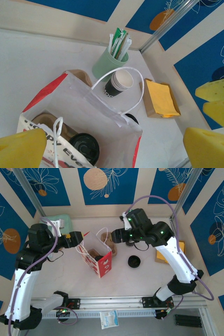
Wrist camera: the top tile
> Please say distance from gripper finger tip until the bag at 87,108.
25.3 centimetres
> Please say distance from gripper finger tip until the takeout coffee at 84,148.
29.1 centimetres
